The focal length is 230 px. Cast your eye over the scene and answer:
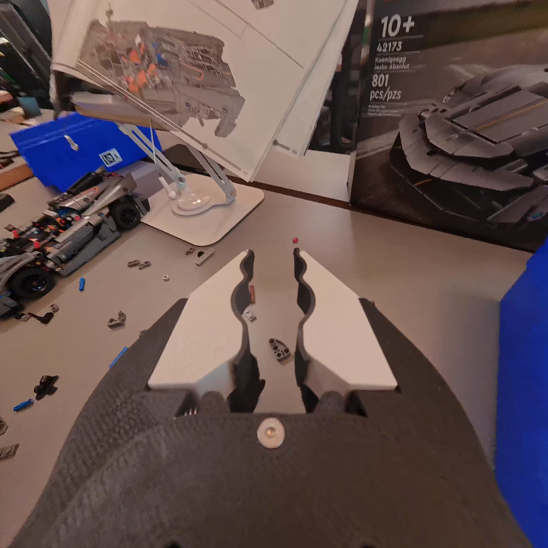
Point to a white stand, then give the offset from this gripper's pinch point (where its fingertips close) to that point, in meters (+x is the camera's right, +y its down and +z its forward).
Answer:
(207, 207), offset (-0.118, -0.103, 0.255)

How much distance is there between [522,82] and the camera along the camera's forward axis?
190 millimetres

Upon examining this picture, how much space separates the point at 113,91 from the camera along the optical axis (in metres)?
0.218

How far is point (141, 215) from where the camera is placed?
428 mm

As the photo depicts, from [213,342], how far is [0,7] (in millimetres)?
2008

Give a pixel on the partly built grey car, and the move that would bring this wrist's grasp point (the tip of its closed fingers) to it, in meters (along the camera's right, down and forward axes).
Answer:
(68,225), offset (-0.319, -0.060, 0.204)

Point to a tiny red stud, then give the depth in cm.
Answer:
(294, 240), 33.1 cm

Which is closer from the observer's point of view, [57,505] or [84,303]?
[57,505]

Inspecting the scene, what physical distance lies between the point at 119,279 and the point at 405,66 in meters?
0.423

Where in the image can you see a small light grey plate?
(250, 314)

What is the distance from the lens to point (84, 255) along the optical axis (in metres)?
0.358

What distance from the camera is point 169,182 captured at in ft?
1.665

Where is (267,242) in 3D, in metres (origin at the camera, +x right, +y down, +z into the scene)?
(-0.010, -0.046, 0.340)

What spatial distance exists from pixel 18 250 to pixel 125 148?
0.381 m

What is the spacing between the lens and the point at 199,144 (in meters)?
0.223

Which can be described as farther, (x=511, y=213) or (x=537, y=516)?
(x=511, y=213)

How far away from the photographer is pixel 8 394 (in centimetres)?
24.1

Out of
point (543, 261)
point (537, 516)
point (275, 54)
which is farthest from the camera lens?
point (275, 54)

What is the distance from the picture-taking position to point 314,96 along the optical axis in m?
0.213

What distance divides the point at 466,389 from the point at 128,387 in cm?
24.5

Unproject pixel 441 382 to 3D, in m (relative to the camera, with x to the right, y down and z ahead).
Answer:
(0.046, 0.030, 0.064)
